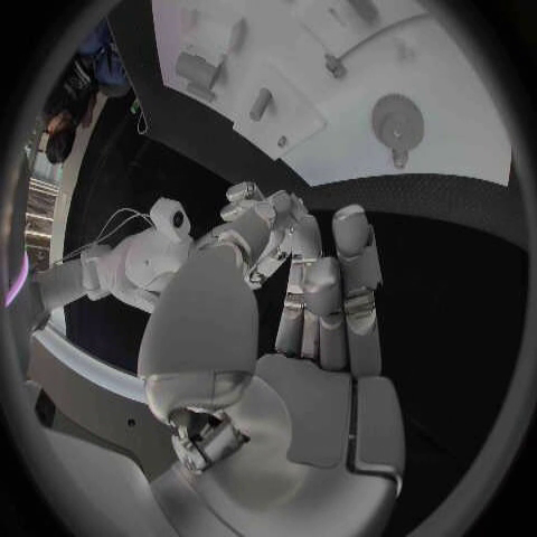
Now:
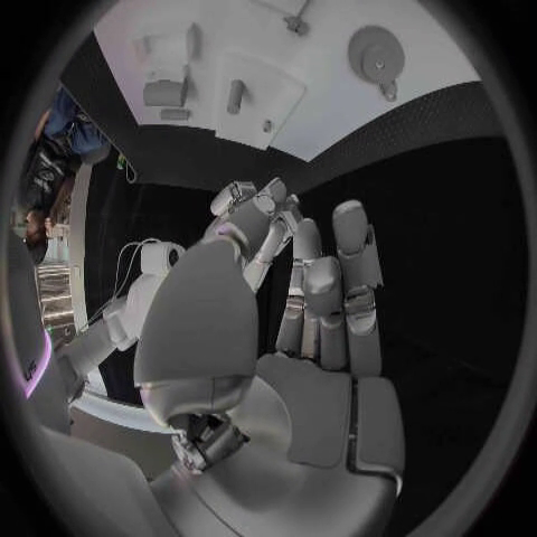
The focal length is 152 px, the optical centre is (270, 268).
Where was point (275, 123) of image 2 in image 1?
[290, 142]
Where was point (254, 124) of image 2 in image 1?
[271, 135]
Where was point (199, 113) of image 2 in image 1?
[223, 101]
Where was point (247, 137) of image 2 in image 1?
[261, 142]
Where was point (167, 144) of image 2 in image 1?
[185, 114]
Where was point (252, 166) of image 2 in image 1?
[258, 168]
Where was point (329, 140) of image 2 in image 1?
[334, 176]
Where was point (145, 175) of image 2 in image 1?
[155, 131]
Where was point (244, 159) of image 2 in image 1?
[253, 159]
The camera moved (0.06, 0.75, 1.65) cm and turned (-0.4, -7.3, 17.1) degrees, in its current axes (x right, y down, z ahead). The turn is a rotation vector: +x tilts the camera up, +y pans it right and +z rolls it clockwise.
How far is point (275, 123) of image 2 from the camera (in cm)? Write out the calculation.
In image 1: (290, 142)
Lens distortion: too large to triangulate
Depth by eye ~ 19.8 cm
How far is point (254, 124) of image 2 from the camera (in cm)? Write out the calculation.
In image 1: (271, 135)
Lens distortion: too large to triangulate
Depth by eye ~ 20.3 cm
